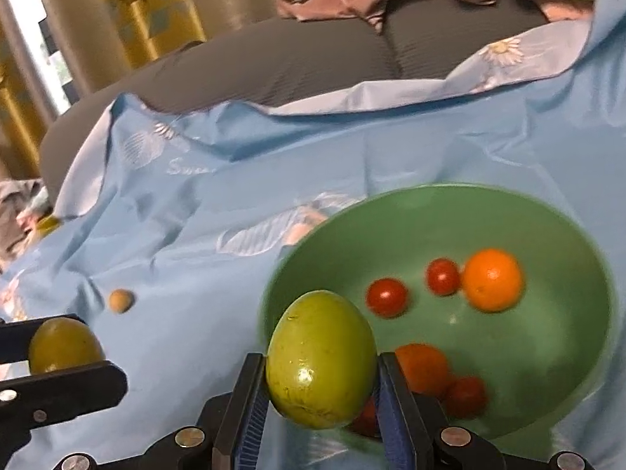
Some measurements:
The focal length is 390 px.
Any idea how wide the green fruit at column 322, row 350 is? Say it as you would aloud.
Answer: Thirty-one millimetres.
